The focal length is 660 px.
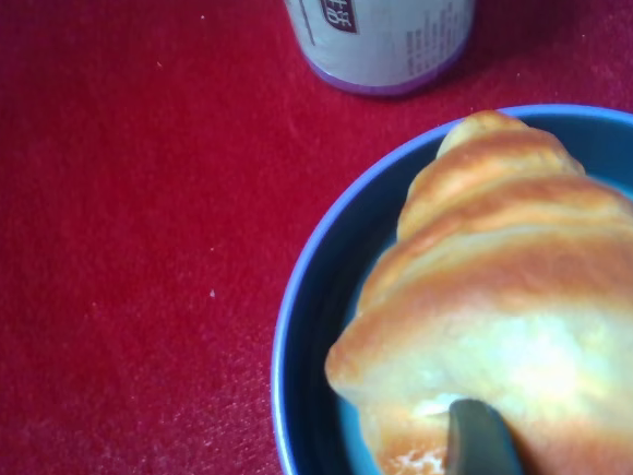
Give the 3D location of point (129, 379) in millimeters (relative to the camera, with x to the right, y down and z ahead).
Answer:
(-59, 45, 212)

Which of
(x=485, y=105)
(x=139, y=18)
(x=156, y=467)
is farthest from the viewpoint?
(x=139, y=18)

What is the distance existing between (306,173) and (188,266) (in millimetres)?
50

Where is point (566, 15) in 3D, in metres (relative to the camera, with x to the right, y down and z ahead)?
(0.087, -0.077, 0.230)

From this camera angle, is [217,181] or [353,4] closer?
[353,4]

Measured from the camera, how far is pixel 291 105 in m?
0.233

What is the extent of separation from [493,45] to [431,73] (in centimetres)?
2.9

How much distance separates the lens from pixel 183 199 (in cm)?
22.8

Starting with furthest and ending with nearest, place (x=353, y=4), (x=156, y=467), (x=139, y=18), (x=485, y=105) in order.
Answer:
1. (x=139, y=18)
2. (x=485, y=105)
3. (x=156, y=467)
4. (x=353, y=4)

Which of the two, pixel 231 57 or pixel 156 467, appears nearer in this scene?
pixel 156 467

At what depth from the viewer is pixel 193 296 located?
21.7cm

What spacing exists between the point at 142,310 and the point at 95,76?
9.2 cm

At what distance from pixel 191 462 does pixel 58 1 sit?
0.595ft

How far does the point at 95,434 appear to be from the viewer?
20.8 centimetres

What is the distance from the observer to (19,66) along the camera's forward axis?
0.256m

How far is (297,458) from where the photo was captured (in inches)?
6.52

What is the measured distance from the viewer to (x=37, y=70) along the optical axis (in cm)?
25.4

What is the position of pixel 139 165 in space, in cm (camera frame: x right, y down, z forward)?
(-6.2, -2.5, 23.5)

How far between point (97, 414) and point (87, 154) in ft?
0.296

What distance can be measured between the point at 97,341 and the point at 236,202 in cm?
6.3

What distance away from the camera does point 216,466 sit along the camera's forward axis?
0.200m

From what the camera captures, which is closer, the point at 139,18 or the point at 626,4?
the point at 626,4

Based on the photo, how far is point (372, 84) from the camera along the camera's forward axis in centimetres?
21.9
